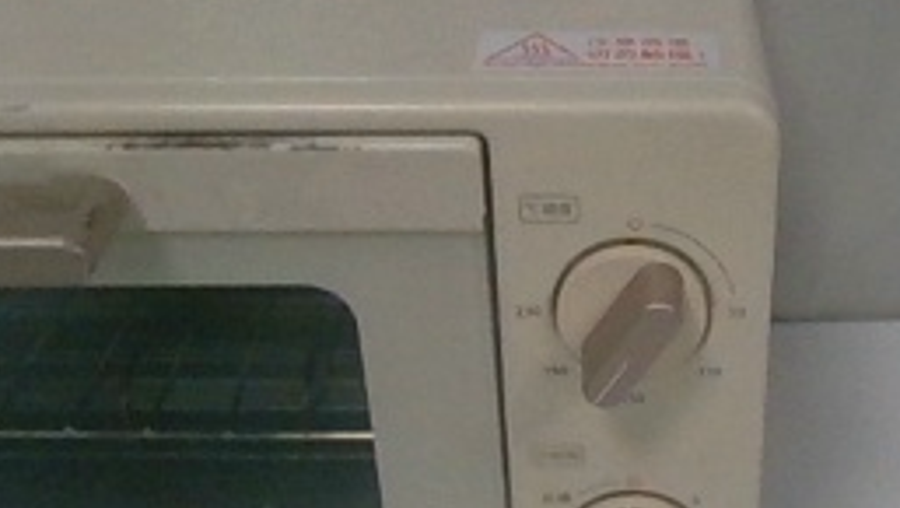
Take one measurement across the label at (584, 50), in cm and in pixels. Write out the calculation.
Actual span ≈ 5.4 cm
Edges: (481, 50), (719, 50)
Apparent span = 719 - 481 = 238 px
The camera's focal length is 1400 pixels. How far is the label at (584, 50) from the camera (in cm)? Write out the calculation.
Distance from the camera = focal length × actual span / apparent span = 1400 × 5.4 / 238 = 31.8 cm
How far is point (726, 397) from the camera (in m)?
0.335
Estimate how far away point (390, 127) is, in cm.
29.8
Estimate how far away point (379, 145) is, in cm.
29.9
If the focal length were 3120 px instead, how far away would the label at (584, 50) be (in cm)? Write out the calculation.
Distance from the camera = focal length × actual span / apparent span = 3120 × 5.4 / 238 = 70.8 cm
